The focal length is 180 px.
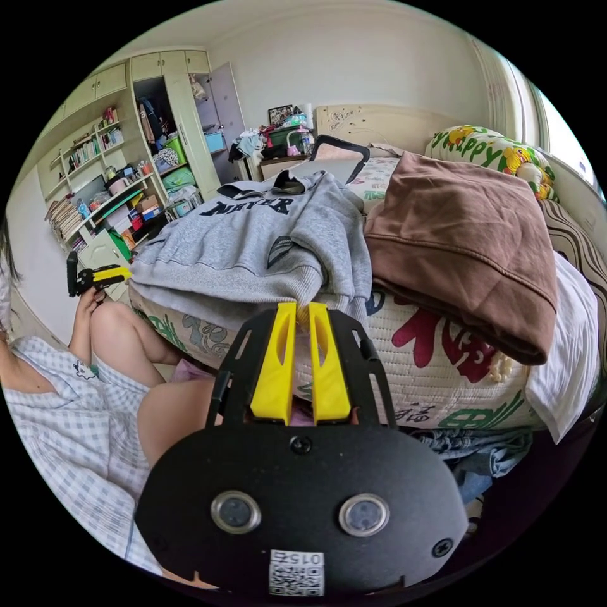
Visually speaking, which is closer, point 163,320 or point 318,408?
point 318,408

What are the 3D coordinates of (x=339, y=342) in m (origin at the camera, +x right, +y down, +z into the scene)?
(0.018, 0.017, 0.087)

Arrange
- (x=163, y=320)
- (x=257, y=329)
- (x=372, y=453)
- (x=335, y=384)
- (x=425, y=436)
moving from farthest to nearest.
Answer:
(x=163, y=320) → (x=425, y=436) → (x=257, y=329) → (x=335, y=384) → (x=372, y=453)

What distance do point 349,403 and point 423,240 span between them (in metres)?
0.23

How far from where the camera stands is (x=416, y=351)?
0.643ft

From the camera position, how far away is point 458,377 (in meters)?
0.17

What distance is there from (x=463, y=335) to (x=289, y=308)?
24.0 centimetres

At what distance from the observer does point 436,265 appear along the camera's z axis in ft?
0.59

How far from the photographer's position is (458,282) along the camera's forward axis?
0.16m

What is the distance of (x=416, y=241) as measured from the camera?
206 millimetres

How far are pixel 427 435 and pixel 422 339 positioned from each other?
203 millimetres

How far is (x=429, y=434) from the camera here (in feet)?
0.74

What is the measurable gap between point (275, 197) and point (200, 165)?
7.483 ft

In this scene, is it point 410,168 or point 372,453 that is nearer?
point 372,453

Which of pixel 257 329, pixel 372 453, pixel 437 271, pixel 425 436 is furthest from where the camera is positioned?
pixel 425 436

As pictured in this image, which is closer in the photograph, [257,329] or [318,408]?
[318,408]

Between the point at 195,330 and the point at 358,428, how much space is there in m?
0.37

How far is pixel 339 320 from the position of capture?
0.333ft

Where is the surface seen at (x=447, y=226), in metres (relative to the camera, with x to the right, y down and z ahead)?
(0.190, -0.108, 0.177)

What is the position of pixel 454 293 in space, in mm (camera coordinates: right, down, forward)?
(168, -16, 158)

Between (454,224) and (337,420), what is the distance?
0.26 m

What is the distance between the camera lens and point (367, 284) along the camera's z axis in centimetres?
21.8

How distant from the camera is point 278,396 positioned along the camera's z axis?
2.52 inches
